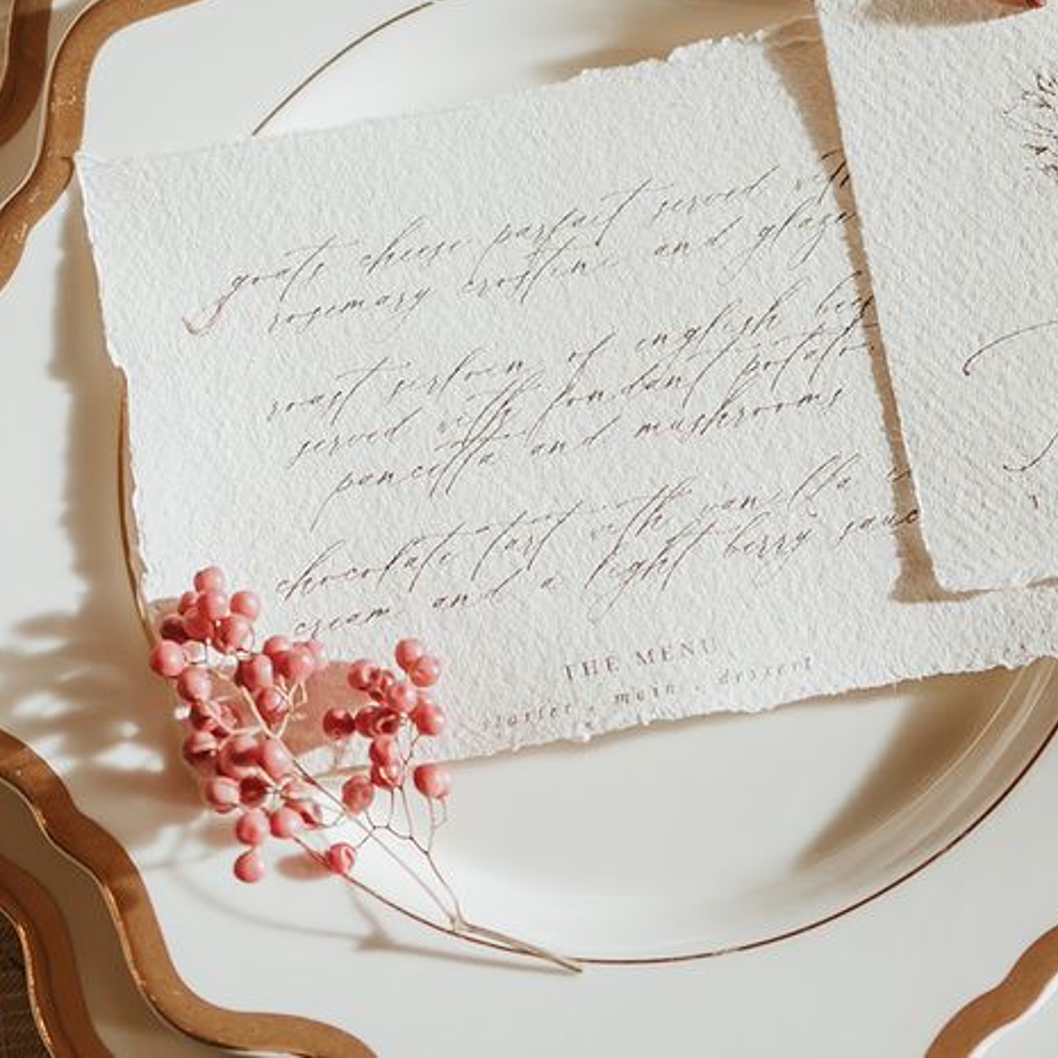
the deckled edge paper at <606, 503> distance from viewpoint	0.421 m.
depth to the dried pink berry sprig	0.403 m.
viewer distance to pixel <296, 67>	0.427 m.
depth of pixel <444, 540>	0.420 m.
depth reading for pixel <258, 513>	0.417 m.
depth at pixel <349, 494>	0.419 m.
